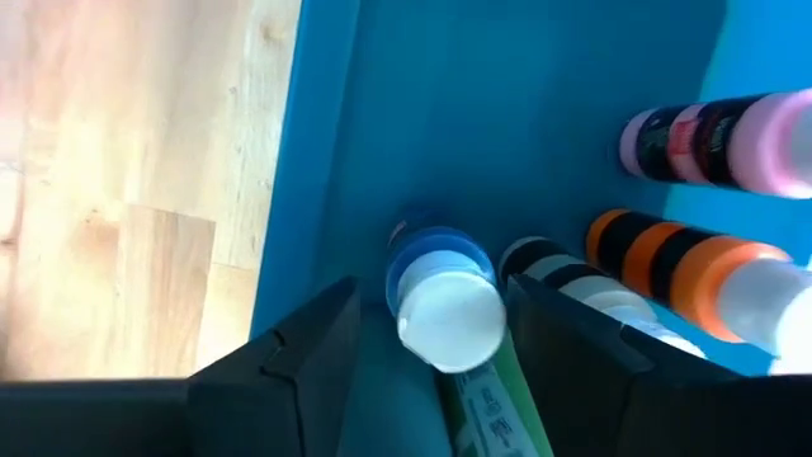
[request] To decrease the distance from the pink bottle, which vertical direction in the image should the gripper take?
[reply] up
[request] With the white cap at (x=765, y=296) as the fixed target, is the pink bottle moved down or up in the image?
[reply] down
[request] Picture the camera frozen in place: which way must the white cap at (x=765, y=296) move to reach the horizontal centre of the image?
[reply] left
